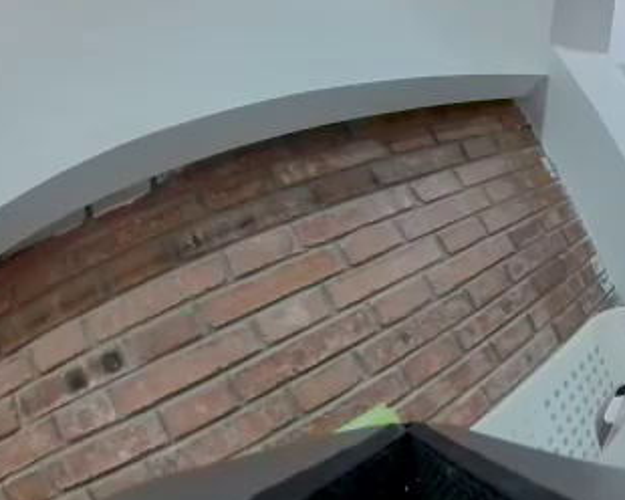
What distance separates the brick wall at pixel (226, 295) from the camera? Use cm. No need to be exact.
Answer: Approximately 49 cm.
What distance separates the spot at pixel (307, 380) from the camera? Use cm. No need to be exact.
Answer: Approximately 46 cm.
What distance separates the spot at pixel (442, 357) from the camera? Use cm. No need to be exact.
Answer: Approximately 49 cm.
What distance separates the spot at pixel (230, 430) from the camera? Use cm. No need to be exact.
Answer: Approximately 43 cm.
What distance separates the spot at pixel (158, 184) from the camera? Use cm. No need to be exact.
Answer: Approximately 53 cm.
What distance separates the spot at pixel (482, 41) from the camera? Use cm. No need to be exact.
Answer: Approximately 55 cm.
